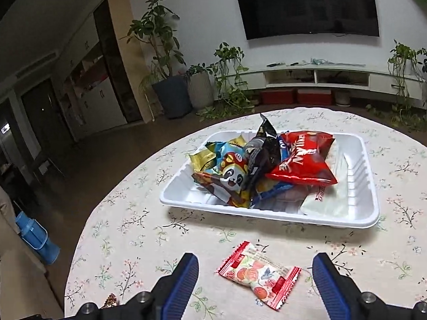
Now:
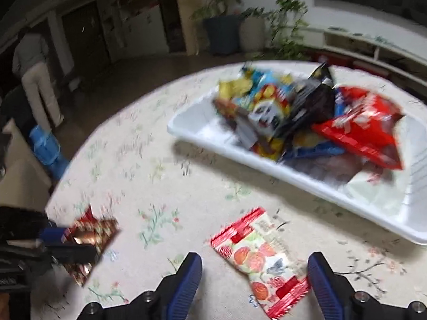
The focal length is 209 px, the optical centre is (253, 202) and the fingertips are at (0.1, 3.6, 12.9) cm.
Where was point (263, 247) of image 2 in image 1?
[254, 264]
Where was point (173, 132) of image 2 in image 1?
[166, 203]
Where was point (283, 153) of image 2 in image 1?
[251, 200]
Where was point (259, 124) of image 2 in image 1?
[229, 184]
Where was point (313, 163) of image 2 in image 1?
[275, 199]
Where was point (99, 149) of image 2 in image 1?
[102, 227]
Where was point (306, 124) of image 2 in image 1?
[261, 175]
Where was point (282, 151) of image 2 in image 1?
[250, 199]
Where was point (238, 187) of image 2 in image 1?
[226, 232]
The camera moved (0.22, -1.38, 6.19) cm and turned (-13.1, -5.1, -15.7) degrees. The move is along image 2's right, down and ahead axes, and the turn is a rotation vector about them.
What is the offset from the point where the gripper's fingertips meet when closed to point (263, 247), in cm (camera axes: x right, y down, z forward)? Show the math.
Same point in image 1: (254, 264)
Lens distortion: small
Corrected for the turn = (254, 264) rotated by (13.1, 5.1, 15.7) degrees = (262, 216)
Shift in y = 216 - 247 = -31 px
Pixels from centre = 216 - 202 = 14 px
Depth = (focal length * move down - pixels from centre * move ahead) / shift = (209 * (-1.38) - 14 * 6.19) / (-31) = (-288.42 - 86.66) / (-31) = -375.08 / (-31) = 12.1 cm
Right of the camera = (x - centre x) * depth / focal length = (263 - 253) * 12.1 / 209 = 0.6 cm
Down from the camera = (y - centre y) * depth / focal length = (247 - 202) * 12.1 / 209 = 2.6 cm
From the fingertips = (right, down, depth) - fingertips = (0.6, 2.6, 12.1) - (0.1, 3.6, 12.9) = (0.5, -1.0, -0.8) cm
Between the fingers? maybe
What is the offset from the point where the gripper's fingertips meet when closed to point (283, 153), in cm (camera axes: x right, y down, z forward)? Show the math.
Same point in image 1: (251, 200)
Lens distortion: small
Corrected for the turn = (251, 200) rotated by (13.1, 5.1, 15.7) degrees = (277, 154)
Shift in x = 277 - 283 = -6 px, too small to triangulate
Depth by eye: about 16.8 cm
Right of the camera: about 2.4 cm
Down from the camera: about -4.1 cm
From the fingertips = (right, down, depth) - fingertips = (2.4, -4.1, 16.8) - (0.1, 3.6, 12.9) = (2.3, -7.7, 3.9) cm
Between the fingers? no
